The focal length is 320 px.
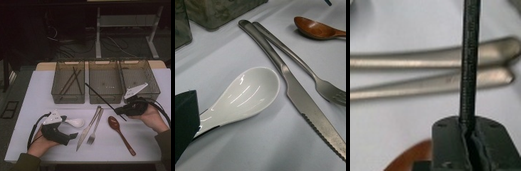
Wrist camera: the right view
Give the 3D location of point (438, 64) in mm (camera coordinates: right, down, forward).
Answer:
(2, -12, 193)

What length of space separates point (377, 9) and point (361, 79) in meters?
0.059

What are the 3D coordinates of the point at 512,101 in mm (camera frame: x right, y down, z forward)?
(42, 9, 178)

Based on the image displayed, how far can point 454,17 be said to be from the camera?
218 mm

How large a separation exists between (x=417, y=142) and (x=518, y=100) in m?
0.060

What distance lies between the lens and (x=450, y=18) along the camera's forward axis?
0.714 feet

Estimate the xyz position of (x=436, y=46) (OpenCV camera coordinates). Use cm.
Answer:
(0.1, -2.4, 20.6)

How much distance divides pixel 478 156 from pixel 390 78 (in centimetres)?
12.4

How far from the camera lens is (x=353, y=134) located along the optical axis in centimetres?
18.1

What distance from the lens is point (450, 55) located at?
195 mm

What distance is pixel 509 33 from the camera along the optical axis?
20.3 cm

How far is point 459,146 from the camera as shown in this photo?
3.23 inches

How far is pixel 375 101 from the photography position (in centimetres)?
19.1

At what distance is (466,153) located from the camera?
0.258ft

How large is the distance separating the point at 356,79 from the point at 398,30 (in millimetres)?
45

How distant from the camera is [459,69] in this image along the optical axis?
0.631 feet
